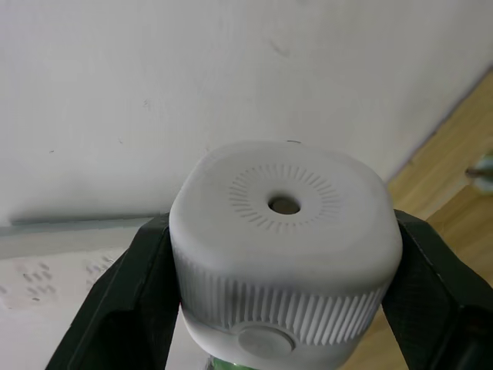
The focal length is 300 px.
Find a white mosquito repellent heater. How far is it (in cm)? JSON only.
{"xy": [286, 242], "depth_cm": 6.6}
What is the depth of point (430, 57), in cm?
20.8
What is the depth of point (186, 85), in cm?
17.3
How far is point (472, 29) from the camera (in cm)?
20.1
